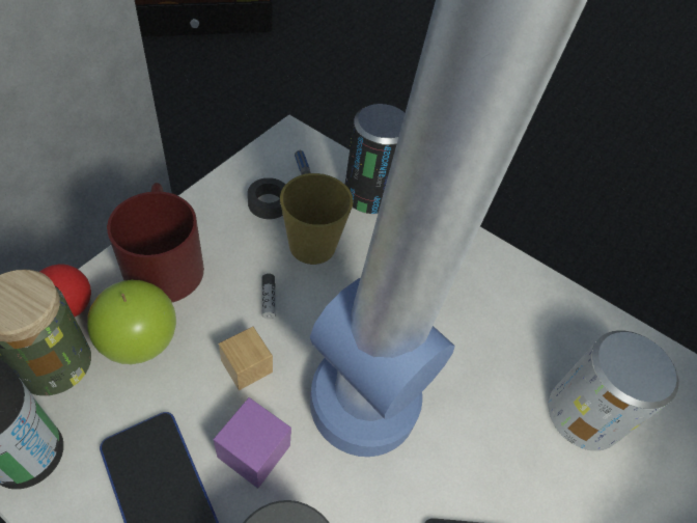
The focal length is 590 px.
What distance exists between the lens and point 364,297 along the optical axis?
410 millimetres

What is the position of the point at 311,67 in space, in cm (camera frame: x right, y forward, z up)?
(-12.2, 194.0, 64.0)

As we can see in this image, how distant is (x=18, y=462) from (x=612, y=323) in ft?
1.98

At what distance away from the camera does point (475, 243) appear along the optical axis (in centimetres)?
71.8

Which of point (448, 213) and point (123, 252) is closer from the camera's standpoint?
point (448, 213)

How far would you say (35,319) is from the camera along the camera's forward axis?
18.32 inches

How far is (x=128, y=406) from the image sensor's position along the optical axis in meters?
0.55

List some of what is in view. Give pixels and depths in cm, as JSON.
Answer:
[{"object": "cube", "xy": [253, 442], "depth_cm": 49.5}, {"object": "can", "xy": [371, 155], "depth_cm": 64.8}]

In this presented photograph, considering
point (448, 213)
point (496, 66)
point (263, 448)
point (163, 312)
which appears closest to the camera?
point (496, 66)

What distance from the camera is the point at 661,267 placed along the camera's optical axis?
1.57 metres

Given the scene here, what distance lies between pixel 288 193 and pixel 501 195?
115.1 cm

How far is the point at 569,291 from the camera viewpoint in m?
0.69

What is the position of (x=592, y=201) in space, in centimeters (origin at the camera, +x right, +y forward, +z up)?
(69.8, 169.5, 17.1)

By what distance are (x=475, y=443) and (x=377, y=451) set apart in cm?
10.1

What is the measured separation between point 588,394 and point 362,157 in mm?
334

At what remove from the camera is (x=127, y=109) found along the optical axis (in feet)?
3.32

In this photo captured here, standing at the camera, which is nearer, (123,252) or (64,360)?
(64,360)

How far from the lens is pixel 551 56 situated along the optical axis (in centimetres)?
25.3
